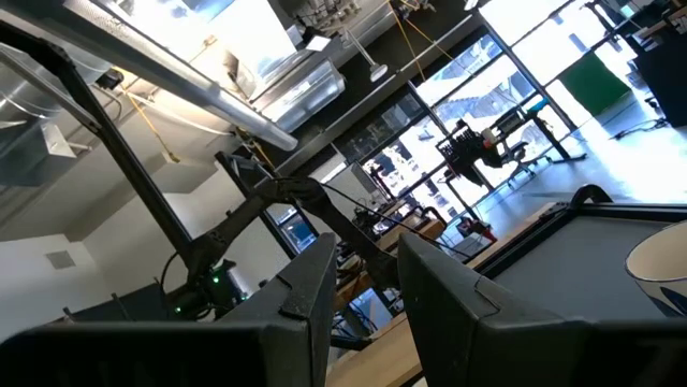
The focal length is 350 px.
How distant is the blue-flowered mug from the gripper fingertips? 28.4 cm.
